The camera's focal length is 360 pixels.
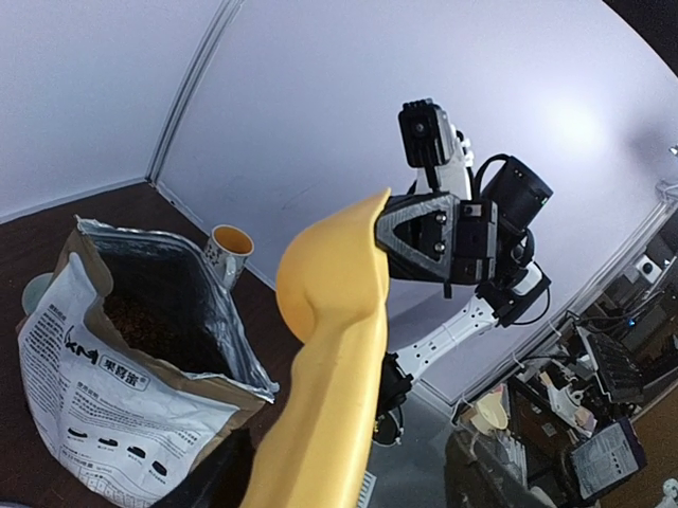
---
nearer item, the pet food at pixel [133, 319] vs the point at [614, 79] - the pet food at pixel [133, 319]
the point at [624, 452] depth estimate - 95.6 centimetres
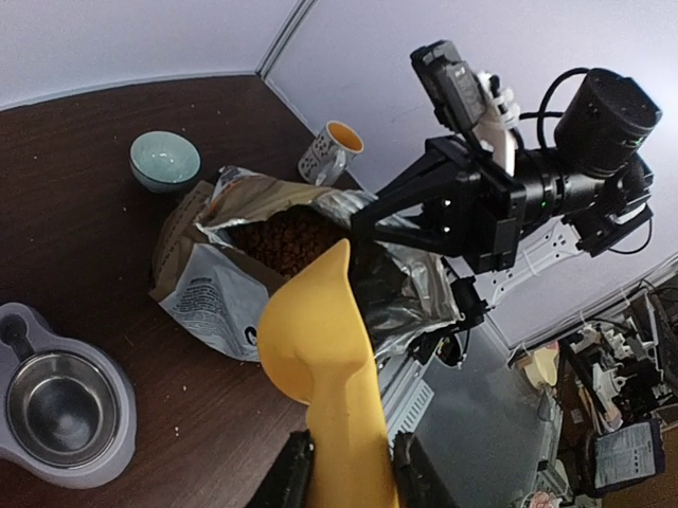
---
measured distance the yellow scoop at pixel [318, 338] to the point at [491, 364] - 75.3 centimetres
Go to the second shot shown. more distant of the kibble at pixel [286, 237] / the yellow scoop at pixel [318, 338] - the kibble
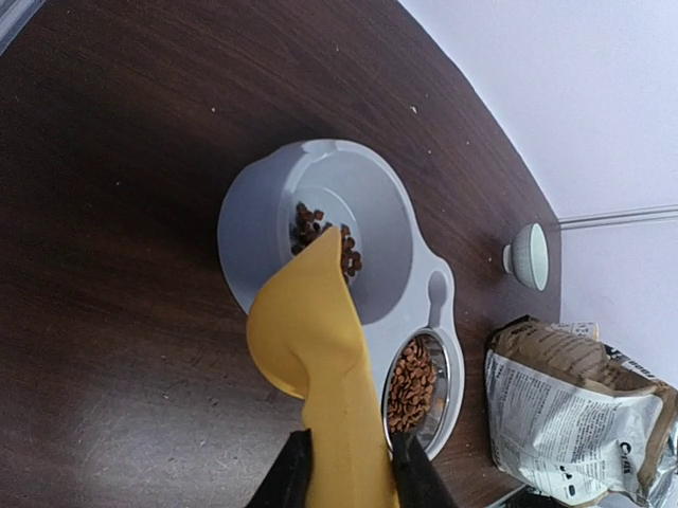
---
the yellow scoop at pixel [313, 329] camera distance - 12.3 centimetres
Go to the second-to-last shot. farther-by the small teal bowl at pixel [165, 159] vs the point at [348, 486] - 41.8 centimetres
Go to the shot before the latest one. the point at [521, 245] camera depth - 52.9 centimetres
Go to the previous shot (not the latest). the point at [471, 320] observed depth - 58.5 centimetres
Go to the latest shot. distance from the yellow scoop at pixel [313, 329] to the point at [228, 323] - 12.2 centimetres
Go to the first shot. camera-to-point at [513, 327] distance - 73.1 centimetres
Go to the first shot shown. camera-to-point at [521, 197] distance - 30.1 centimetres
